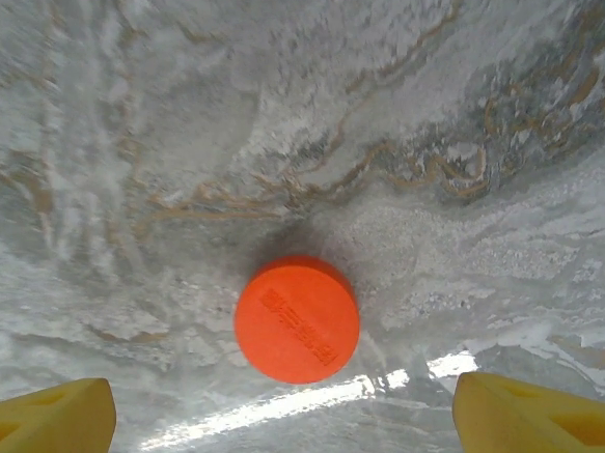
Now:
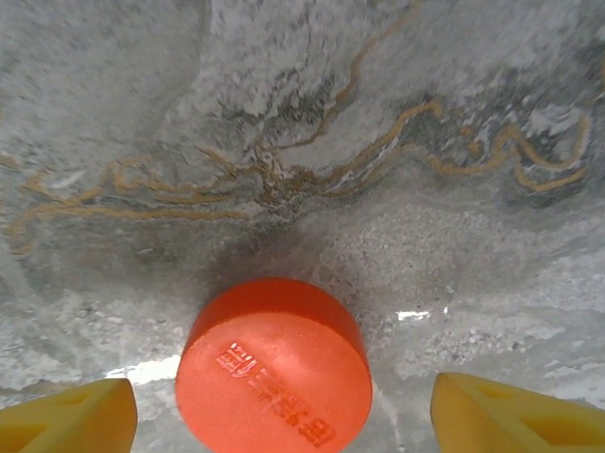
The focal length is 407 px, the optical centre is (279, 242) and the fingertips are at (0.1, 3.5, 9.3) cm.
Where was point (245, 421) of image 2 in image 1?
[278, 345]
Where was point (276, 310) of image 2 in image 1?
[297, 267]
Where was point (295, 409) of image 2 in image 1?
[310, 337]
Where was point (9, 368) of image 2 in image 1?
[123, 323]
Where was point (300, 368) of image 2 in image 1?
[313, 307]
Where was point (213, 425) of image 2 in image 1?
[257, 349]
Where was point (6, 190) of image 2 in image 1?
[137, 202]
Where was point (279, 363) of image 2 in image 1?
[300, 303]
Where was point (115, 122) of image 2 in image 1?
[203, 161]
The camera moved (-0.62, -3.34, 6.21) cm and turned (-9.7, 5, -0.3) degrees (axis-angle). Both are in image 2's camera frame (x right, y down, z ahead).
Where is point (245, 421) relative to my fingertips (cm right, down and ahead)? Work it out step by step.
Same point in image 1: (278, 345)
Lens distortion: small
Without the rotation = (278, 345) rotated by (9.7, -5, 0.3) degrees = (242, 274)
Shift in y = 274 - 421 = -147 px
Pixels from centre = 274 - 242 = 32 px
Depth = (focal length * move down - pixels from centre * move ahead) / shift = (407 * (-3.34) - 32 * 6.21) / (-147) = (-1359.38 - 198.72) / (-147) = -1558.1 / (-147) = 10.6 cm
Right of the camera = (x - centre x) * depth / focal length = (245 - 279) * 10.6 / 407 = -0.9 cm
Down from the camera = (y - centre y) * depth / focal length = (421 - 242) * 10.6 / 407 = 4.7 cm
From the fingertips = (right, down, depth) - fingertips = (-0.9, 4.7, 10.6) - (0.1, 3.5, 9.3) = (-1.0, 1.2, 1.3) cm
Is that point where the fingertips would close? maybe
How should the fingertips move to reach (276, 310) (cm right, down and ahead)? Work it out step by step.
Same point in image 1: (297, 267)
Lens distortion: small
Without the rotation = (297, 267) rotated by (9.7, -5, 0.3) degrees = (261, 198)
Shift in y = 198 - 310 = -112 px
Pixels from centre = 198 - 242 = -44 px
Depth = (focal length * move down - pixels from centre * move ahead) / shift = (407 * (-3.34) - (-44) * 6.21) / (-112) = (-1359.38 - (-273.24)) / (-112) = -1086.14 / (-112) = 9.7 cm
Right of the camera = (x - centre x) * depth / focal length = (276 - 279) * 9.7 / 407 = -0.1 cm
Down from the camera = (y - centre y) * depth / focal length = (310 - 242) * 9.7 / 407 = 1.6 cm
From the fingertips = (right, down, depth) - fingertips = (-0.1, 1.6, 9.7) - (0.1, 3.5, 9.3) = (-0.2, -1.9, 0.4) cm
Is that point where the fingertips would close? maybe
